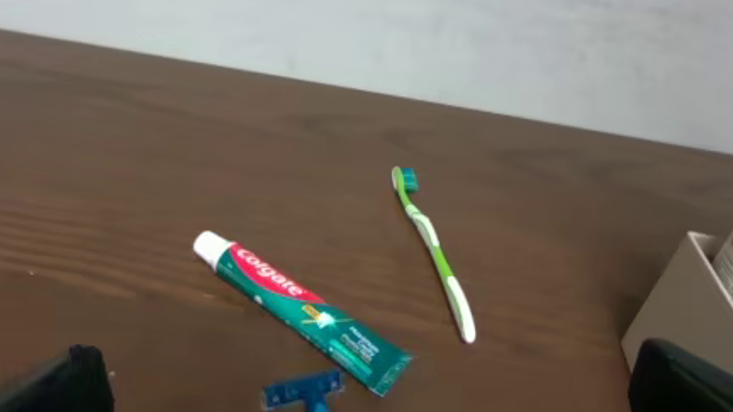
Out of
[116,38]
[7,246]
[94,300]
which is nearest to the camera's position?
[94,300]

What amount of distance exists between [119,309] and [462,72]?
1.403 ft

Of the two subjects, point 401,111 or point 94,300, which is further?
point 401,111

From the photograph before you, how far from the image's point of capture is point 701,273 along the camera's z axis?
0.919ft

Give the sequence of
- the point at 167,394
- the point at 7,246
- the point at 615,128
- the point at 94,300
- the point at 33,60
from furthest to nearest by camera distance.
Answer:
the point at 615,128 → the point at 33,60 → the point at 7,246 → the point at 94,300 → the point at 167,394

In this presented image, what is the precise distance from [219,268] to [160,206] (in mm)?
88

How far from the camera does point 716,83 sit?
59.3 centimetres

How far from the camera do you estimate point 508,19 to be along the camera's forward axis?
22.05 inches

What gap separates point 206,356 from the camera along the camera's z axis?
294mm

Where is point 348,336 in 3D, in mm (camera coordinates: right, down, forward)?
(-10, 71, 304)

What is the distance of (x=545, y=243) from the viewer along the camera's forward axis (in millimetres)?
434

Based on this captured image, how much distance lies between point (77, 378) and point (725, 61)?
0.676 m

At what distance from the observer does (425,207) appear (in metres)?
0.444

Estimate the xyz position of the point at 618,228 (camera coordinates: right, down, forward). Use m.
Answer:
(0.214, 0.018, 0.472)

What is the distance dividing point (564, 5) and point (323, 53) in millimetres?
253

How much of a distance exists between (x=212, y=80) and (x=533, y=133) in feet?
1.141

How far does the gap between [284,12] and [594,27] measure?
12.69 inches

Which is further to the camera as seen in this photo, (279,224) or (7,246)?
(279,224)

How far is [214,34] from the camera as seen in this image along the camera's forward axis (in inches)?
22.84

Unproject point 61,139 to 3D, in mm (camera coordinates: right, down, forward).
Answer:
(-244, -53, 433)

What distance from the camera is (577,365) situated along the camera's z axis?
1.107 feet

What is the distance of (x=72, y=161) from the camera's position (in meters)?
0.413

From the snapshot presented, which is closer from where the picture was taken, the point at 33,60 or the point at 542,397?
the point at 542,397
